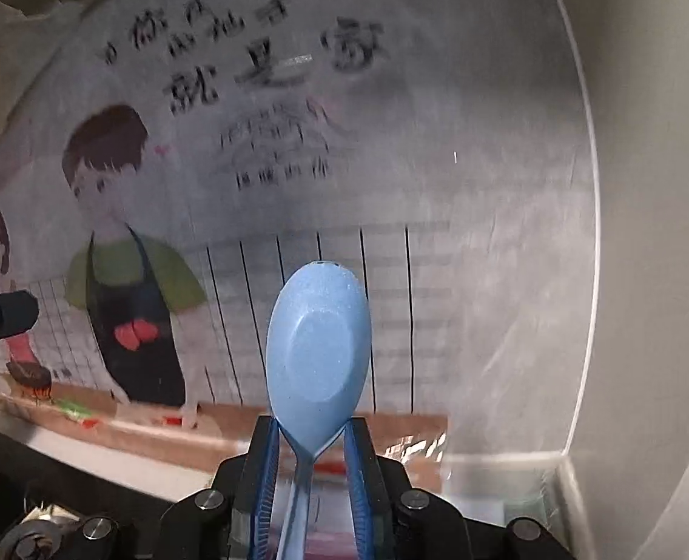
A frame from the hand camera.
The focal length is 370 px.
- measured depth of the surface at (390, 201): 32.4 cm
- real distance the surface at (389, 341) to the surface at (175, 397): 29.7 cm
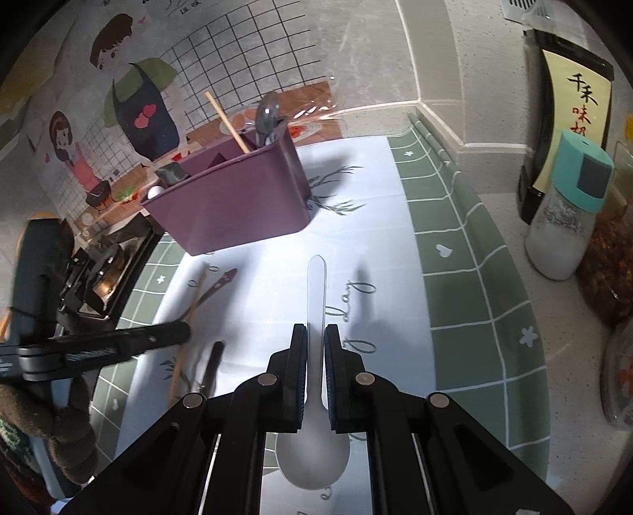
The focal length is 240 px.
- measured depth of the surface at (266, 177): 20.6 cm
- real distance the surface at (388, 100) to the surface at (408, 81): 5.3 cm
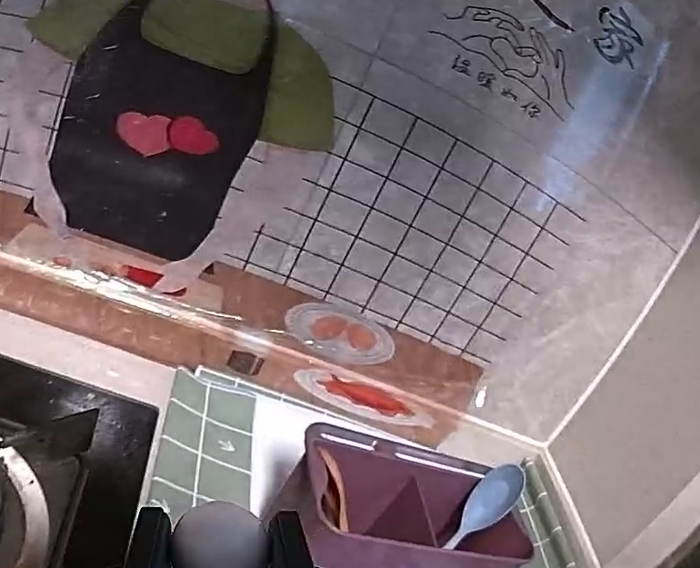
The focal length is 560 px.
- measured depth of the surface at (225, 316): 52.2 cm
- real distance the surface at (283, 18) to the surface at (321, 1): 3.4 cm
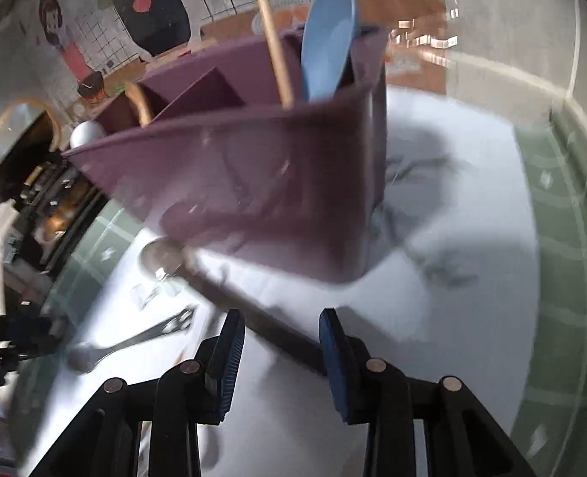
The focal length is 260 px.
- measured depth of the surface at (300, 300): 13.7 cm
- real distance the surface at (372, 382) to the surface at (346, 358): 1.4 cm
